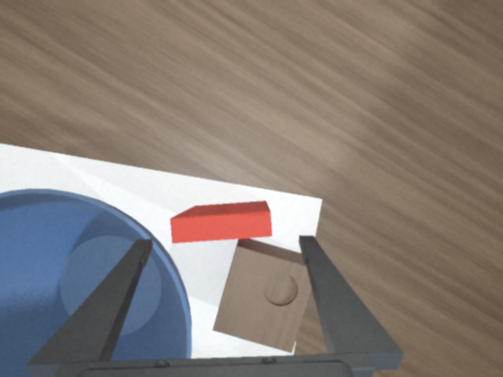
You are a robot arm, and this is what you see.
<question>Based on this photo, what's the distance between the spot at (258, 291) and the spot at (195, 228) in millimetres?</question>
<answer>79</answer>
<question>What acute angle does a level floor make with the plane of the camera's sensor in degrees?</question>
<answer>3</answer>
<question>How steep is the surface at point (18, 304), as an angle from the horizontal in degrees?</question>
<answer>60</answer>
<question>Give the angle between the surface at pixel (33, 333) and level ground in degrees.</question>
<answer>58</answer>
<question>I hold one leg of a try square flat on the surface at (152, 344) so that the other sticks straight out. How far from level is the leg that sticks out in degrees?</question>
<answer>32</answer>
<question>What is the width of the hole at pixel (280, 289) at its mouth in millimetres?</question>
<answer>26</answer>
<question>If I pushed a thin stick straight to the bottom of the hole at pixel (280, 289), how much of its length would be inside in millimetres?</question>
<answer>3</answer>
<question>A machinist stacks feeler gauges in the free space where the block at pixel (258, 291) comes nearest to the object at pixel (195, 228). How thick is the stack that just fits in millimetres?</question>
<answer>13</answer>
